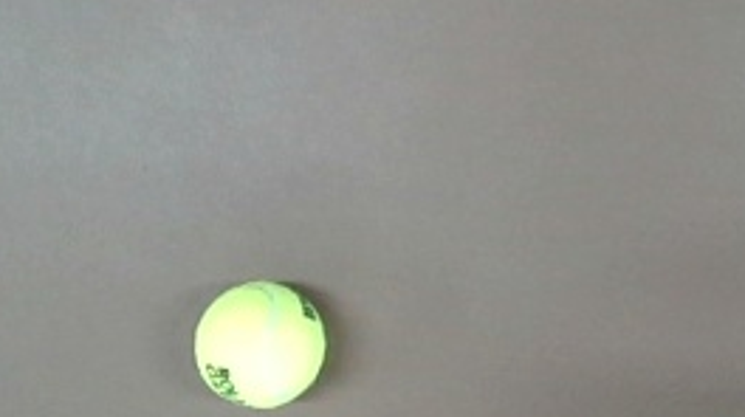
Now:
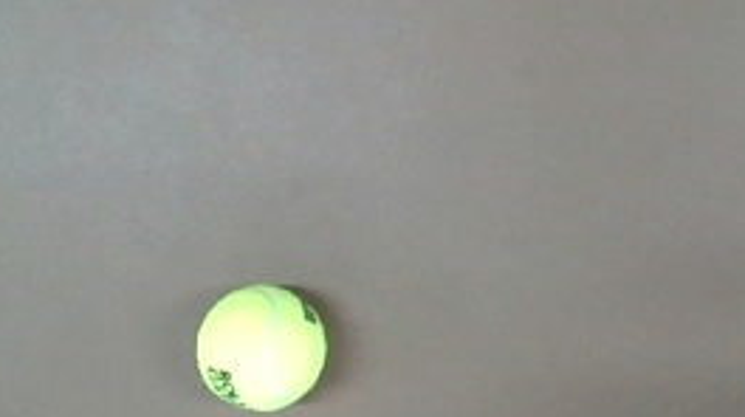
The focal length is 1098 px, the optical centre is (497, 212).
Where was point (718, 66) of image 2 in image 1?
[719, 61]
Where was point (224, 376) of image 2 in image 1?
[223, 373]
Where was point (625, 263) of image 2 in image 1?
[625, 259]
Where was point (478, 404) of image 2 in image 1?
[478, 401]
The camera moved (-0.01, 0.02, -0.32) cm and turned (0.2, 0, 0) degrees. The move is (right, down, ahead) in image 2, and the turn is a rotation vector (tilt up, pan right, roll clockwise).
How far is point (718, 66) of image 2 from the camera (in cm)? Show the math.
Match in image 1: (719, 61)
Lens distortion: small
With the camera's turn undone = (719, 61) rotated by (-0.2, 0, 0) degrees = (719, 65)
Disparity in x = 719 - 718 = 1 px, too small to triangulate
Depth ≈ 62.4 cm
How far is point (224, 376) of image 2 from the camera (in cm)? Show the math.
Match in image 1: (223, 373)
Lens distortion: small
With the camera's turn undone = (223, 373) rotated by (-0.2, 0, 0) degrees = (223, 377)
Disparity in x = 223 - 224 = -1 px, too small to triangulate
Depth ≈ 58.2 cm
